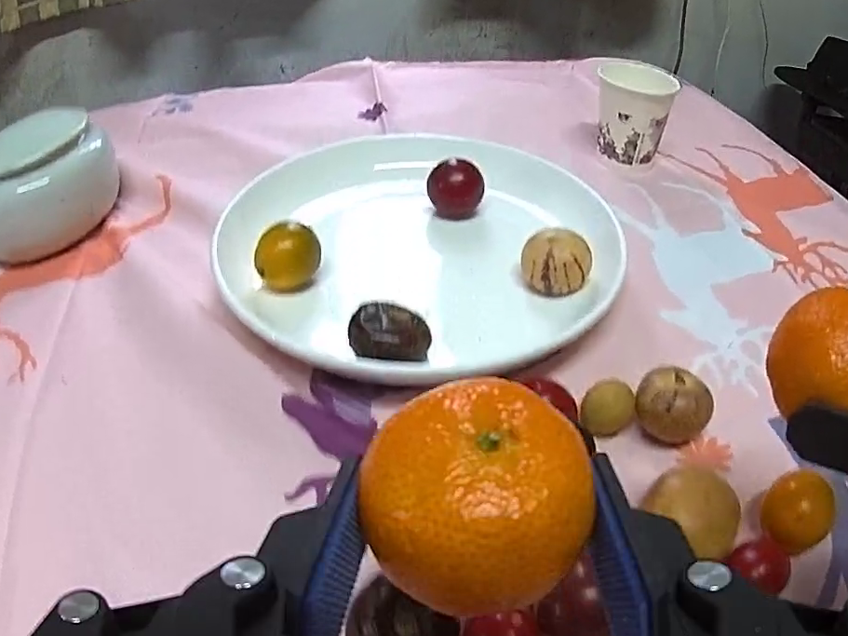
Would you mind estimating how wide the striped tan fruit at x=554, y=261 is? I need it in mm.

43 millimeters.

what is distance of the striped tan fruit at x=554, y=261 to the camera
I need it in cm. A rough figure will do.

32 centimeters.

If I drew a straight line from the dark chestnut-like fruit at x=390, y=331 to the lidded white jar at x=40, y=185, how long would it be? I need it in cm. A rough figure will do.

29 centimeters.

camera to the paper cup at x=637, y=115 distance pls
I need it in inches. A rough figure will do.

17 inches.

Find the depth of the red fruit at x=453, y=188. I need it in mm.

381 millimeters.

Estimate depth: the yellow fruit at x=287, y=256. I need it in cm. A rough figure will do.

31 centimeters.

